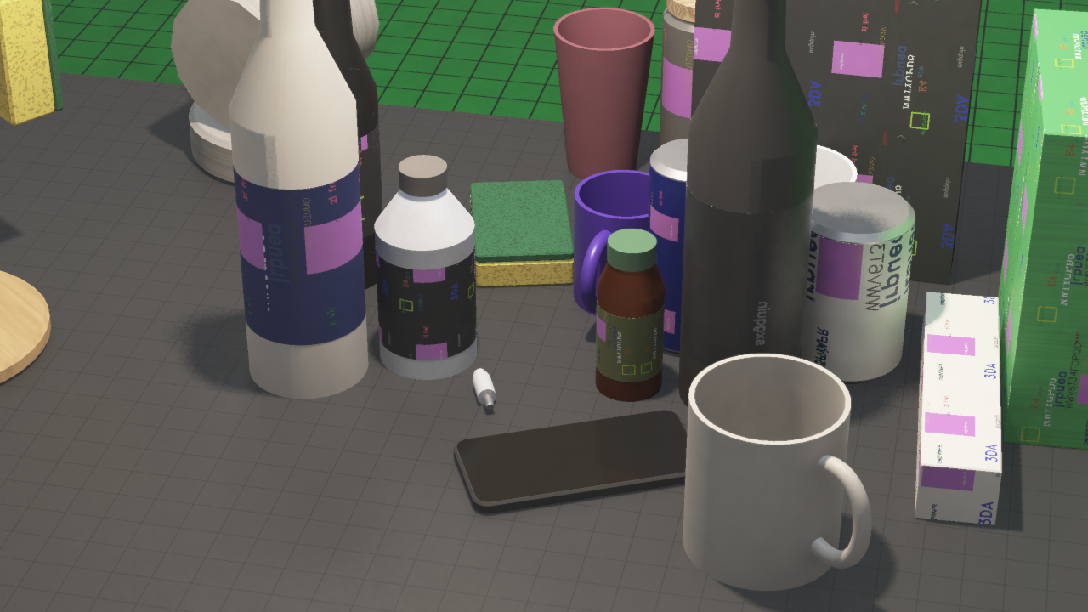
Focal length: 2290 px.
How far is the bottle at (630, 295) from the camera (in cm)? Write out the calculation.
Physical size: about 11.1 cm
Opposite edges: (628, 401), (632, 229)
Size in the image = sqrt((632 - 628)^2 + (401 - 229)^2) = 172 px
Depth = focal length * physical size / size in the image = 2290 * 11.1 / 172 = 147.8 cm
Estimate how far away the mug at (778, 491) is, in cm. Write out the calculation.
Physical size: about 13.2 cm
Opposite edges: (774, 590), (784, 355)
Size in the image = sqrt((784 - 774)^2 + (590 - 355)^2) = 235 px
Depth = focal length * physical size / size in the image = 2290 * 13.2 / 235 = 128.6 cm
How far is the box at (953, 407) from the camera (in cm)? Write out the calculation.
Physical size: about 4.8 cm
Opposite edges: (919, 407), (1000, 409)
Size in the image = sqrt((1000 - 919)^2 + (409 - 407)^2) = 81 px
Depth = focal length * physical size / size in the image = 2290 * 4.8 / 81 = 135.7 cm
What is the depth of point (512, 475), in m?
1.35
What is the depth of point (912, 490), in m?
1.35
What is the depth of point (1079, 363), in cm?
135.9
